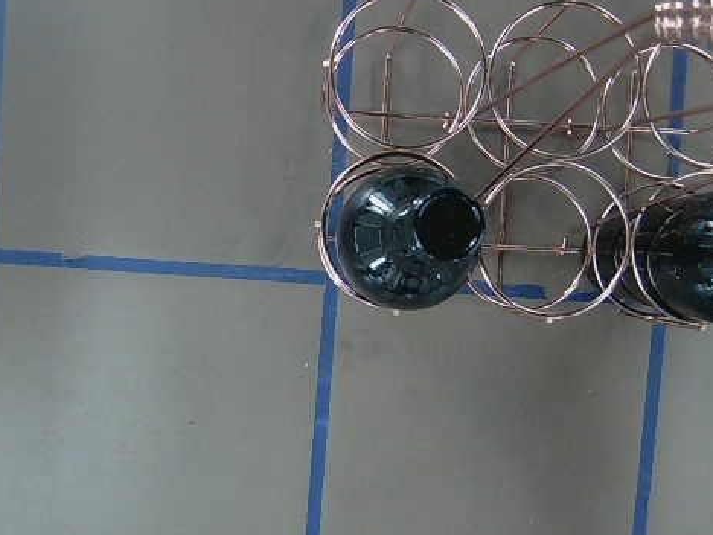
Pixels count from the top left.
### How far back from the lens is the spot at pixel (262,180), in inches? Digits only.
19.5

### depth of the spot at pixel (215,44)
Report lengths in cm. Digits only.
49.3

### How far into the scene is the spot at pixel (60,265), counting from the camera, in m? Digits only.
0.488

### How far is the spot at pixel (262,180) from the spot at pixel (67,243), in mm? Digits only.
143

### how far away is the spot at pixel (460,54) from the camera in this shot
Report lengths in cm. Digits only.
50.2

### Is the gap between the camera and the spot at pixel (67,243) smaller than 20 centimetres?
No.

